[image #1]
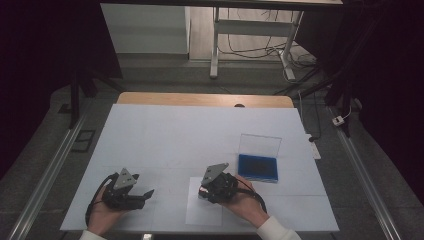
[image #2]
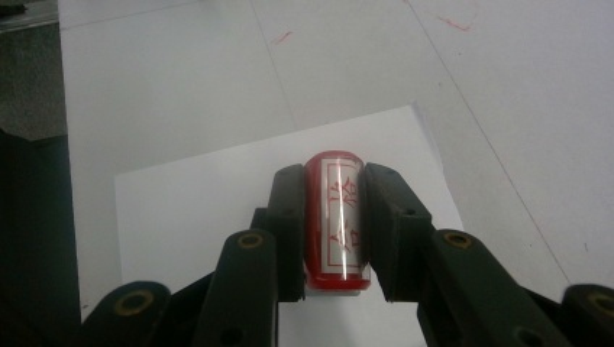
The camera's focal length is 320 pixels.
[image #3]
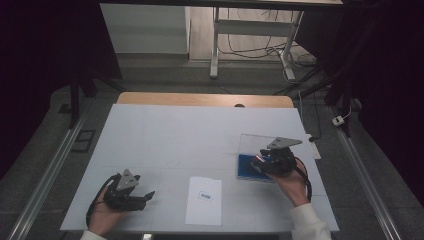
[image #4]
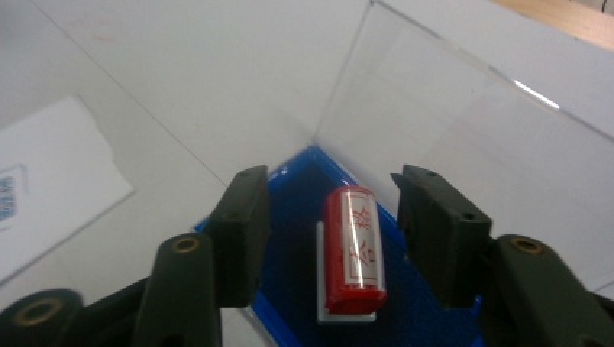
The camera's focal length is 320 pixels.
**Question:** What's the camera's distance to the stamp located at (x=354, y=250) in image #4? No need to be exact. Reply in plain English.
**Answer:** About 0.12 m from the camera.

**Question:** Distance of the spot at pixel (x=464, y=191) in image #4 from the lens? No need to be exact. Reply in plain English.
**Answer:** Roughly 0.19 m from the viewpoint.

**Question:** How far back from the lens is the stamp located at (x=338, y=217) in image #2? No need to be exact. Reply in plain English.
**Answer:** Roughly 0.09 m.

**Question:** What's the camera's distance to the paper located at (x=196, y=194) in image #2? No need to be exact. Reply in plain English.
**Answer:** 0.14 m or so.

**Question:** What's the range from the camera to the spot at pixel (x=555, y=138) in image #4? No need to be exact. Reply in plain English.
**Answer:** It's about 0.21 m away.

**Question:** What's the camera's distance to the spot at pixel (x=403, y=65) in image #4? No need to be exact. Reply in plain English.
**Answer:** It's 0.25 m away.

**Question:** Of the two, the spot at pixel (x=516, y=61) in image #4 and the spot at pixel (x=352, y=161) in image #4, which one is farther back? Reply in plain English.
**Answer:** The spot at pixel (x=516, y=61) in image #4, it's more distant.

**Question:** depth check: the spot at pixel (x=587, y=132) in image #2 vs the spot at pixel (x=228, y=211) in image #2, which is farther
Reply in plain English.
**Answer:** The spot at pixel (x=587, y=132) in image #2, by depth.

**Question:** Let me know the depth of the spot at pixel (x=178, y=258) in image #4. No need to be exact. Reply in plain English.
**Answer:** Close to 0.06 m.

